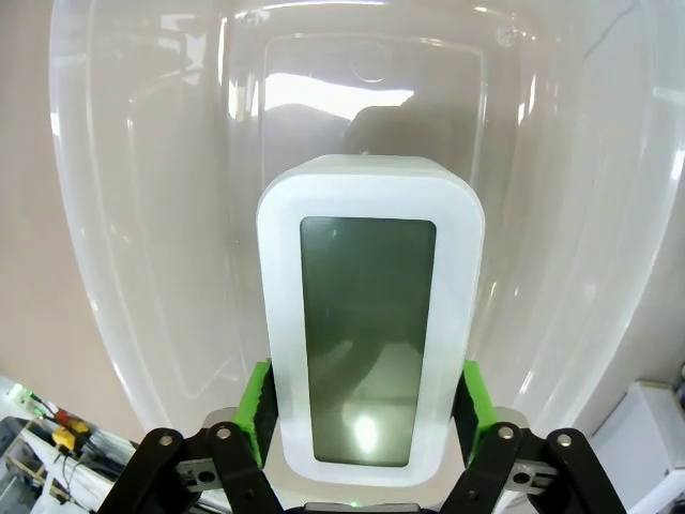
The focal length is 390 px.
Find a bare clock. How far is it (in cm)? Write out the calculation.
Pixel: (371, 338)
Opposite edges: (267, 316), (469, 324)
Size in pixels = sqrt((469 - 267)^2 + (324 - 316)^2) = 202 px
Actual size ≈ 6.1 cm
Distance from the camera = focal length * actual size / size in pixels = 390 * 6.1 / 202 = 11.8 cm
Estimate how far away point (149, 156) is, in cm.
22.1
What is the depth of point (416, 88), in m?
0.18
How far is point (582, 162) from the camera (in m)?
0.17
